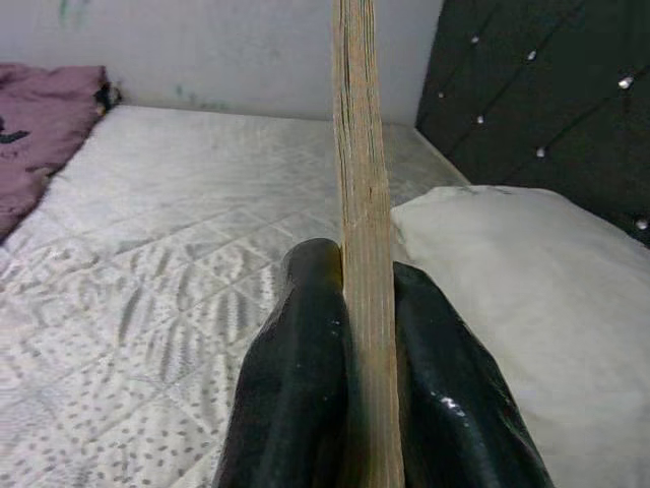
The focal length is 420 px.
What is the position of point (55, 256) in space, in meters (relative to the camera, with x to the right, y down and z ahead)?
(-0.455, 0.022, 0.692)

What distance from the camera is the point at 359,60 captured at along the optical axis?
0.093m

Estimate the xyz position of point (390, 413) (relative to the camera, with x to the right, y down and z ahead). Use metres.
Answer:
(0.010, 0.027, 0.066)

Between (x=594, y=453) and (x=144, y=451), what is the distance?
464 mm

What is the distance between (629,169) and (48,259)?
0.997 metres

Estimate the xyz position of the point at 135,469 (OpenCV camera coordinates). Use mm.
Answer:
(-199, 235, 430)

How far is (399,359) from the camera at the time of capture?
0.068 meters

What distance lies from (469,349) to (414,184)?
1.108 metres

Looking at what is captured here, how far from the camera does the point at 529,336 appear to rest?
1.688 ft

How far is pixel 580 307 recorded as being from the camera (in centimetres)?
50.9

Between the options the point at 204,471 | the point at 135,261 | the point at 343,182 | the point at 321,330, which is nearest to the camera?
the point at 321,330

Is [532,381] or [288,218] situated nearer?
[532,381]

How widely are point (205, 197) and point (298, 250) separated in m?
0.877

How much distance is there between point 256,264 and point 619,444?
0.557 metres

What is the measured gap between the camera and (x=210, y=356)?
22.14 inches

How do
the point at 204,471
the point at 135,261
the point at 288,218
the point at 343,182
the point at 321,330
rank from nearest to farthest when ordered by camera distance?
the point at 321,330
the point at 343,182
the point at 204,471
the point at 135,261
the point at 288,218

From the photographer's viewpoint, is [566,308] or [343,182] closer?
[343,182]

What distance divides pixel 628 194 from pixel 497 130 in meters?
0.410

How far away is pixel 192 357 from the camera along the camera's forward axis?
55.7cm

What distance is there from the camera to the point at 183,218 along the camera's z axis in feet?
2.762

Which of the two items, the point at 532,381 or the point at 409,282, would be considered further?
the point at 532,381

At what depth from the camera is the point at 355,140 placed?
0.284ft

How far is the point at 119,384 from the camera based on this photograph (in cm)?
50.9
